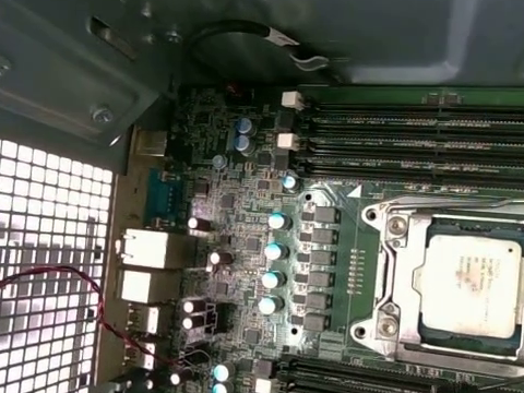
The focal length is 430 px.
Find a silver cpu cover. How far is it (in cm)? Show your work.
Pixel: (466, 283)
Opposite edges: (470, 371), (483, 201)
Span in pixels = √((483 − 470)² + (371 − 201)²) = 170 px
Actual span ≈ 7.5 cm
Depth = focal length × actual span / span in pixels = 430 × 7.5 / 170 = 19.0 cm
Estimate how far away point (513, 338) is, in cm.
18.2
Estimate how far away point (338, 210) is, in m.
0.210
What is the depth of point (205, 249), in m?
0.226
